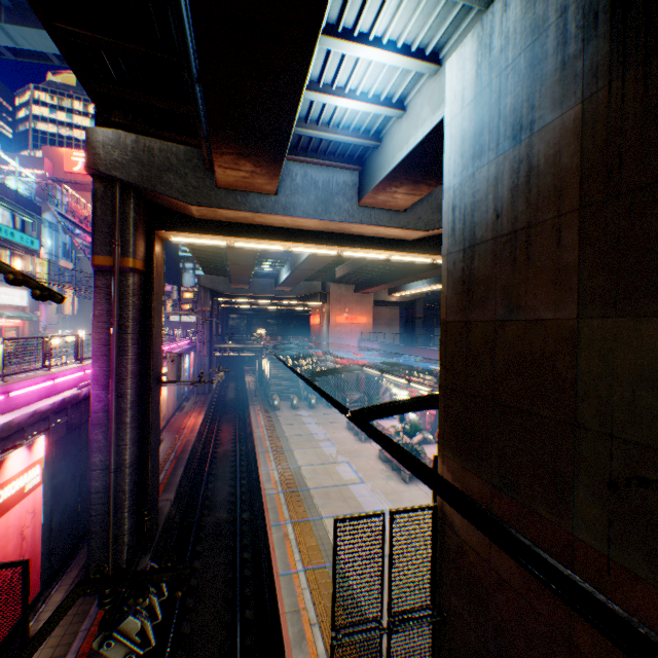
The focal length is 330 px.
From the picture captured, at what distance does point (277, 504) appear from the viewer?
16422mm

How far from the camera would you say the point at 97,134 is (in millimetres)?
10906

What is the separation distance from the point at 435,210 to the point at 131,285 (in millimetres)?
12492

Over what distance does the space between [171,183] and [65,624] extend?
14.0 meters

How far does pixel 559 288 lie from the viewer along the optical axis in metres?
4.82

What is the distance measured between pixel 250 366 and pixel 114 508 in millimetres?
61612

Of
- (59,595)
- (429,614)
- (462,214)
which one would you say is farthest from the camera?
(59,595)

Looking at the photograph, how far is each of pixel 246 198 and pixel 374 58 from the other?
20.7 feet

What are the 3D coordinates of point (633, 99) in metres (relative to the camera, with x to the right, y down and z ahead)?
(3.67, -2.77, 3.96)

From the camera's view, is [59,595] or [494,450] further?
[59,595]

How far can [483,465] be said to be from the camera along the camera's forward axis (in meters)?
6.23

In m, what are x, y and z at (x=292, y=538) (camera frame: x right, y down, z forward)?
(-1.53, 8.76, 13.78)

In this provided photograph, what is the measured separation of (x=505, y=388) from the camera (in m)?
5.77

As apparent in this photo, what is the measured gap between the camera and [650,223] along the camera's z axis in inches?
149

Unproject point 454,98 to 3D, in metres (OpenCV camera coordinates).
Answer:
(2.80, -5.12, 7.30)

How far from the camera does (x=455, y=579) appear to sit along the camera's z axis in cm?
694

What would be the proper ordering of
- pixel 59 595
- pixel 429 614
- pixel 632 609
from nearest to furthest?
pixel 632 609
pixel 429 614
pixel 59 595

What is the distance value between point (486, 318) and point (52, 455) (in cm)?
1376

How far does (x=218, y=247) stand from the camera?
2666cm

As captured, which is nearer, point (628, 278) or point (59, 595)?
point (628, 278)

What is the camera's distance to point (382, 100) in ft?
30.8

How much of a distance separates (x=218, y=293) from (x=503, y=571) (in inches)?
1685

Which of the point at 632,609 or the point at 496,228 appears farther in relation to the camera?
the point at 496,228
